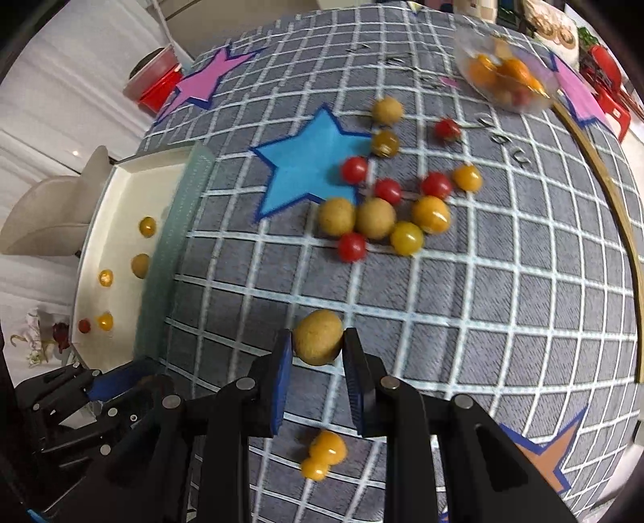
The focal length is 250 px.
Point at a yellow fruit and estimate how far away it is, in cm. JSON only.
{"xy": [336, 217], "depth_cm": 15.4}
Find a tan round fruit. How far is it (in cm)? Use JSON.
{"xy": [318, 333], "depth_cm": 11.0}
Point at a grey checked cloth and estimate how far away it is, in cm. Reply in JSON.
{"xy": [513, 309], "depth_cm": 12.8}
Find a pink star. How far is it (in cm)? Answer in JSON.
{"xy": [197, 87], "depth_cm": 29.4}
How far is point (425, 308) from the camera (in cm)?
14.7
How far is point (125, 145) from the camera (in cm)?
107.1
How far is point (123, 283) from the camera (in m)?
0.233
